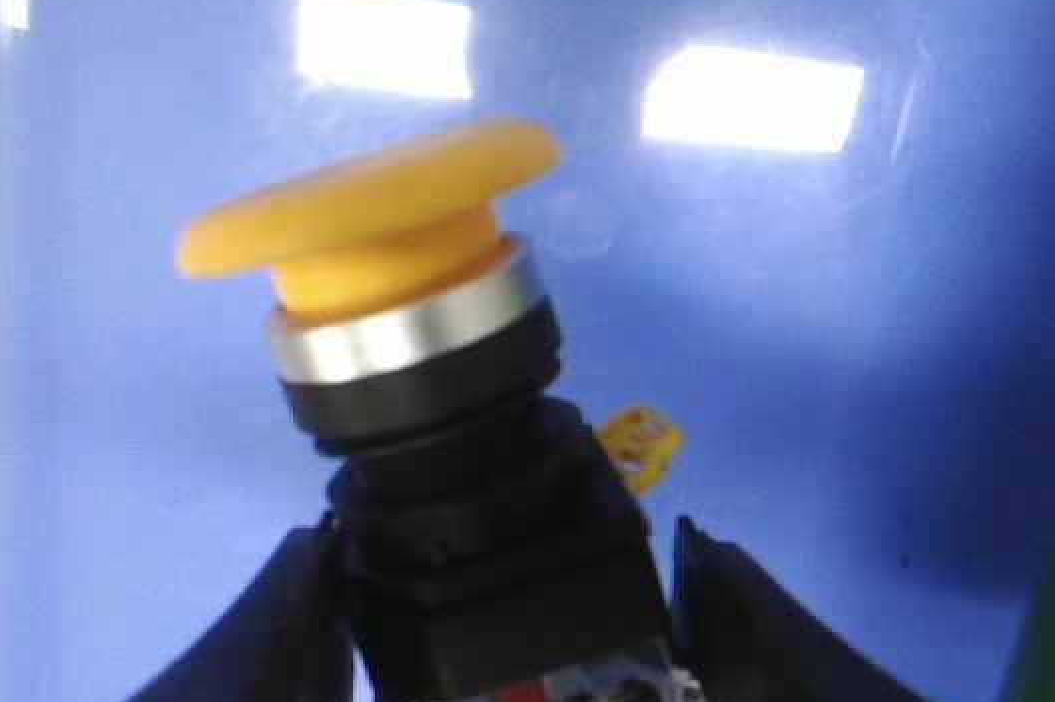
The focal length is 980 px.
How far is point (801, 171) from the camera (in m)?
0.163
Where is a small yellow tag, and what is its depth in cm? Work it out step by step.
Position in the image: (642, 446)
Edges: (625, 410), (663, 474)
Size in the image = √((663 - 625)² + (474 - 410)²) = 74 px
Physical size ≈ 1.1 cm
Distance = focal length · physical size / size in the image = 980 · 1.1 / 74 = 14.6 cm
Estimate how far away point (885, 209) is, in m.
0.163
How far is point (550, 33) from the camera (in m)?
0.161
